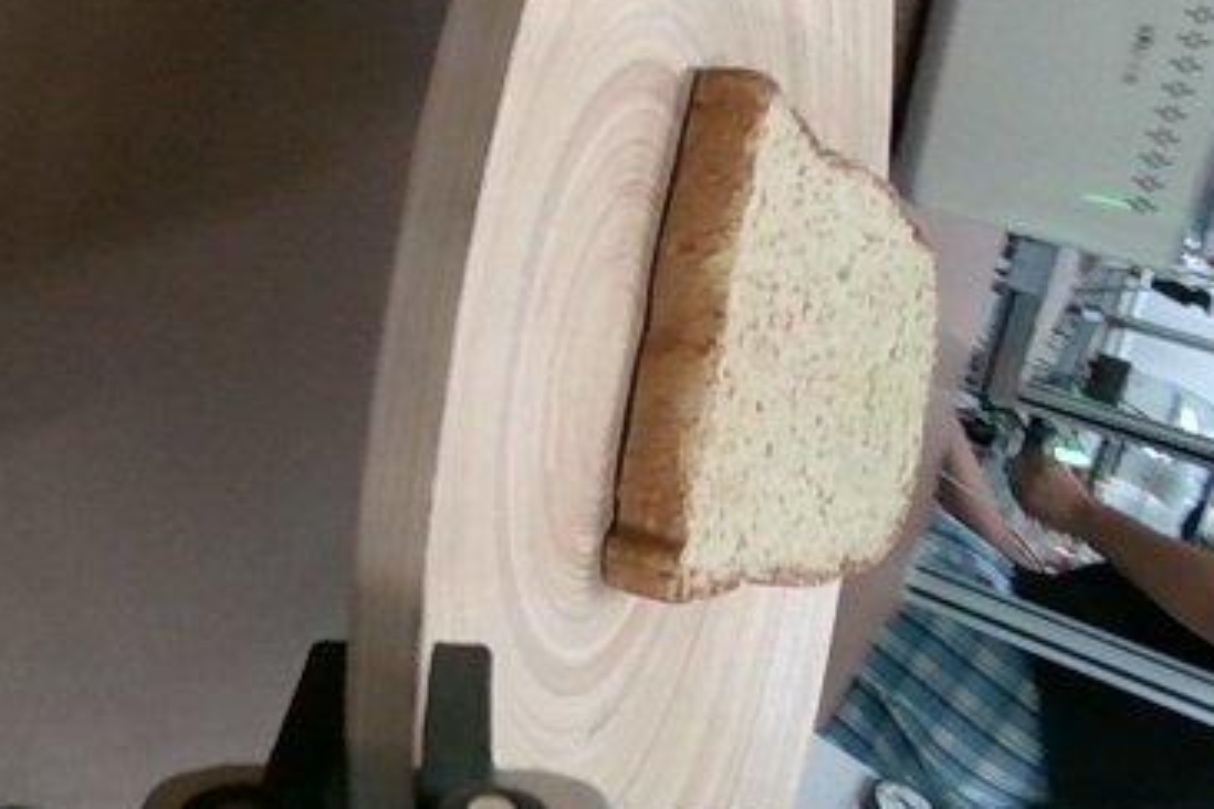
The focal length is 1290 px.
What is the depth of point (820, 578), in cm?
30.8
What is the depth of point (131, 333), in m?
0.25
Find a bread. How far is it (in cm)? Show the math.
Position in the image: (771, 459)
Opposite edges: (749, 580), (822, 149)
Apparent span = √((822 − 749)² + (580 − 149)²) = 437 px
Actual span ≈ 9.1 cm
Depth = focal length × actual span ÷ apparent span = 1290 × 9.1 ÷ 437 = 26.9 cm
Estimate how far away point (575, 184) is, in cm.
20.1
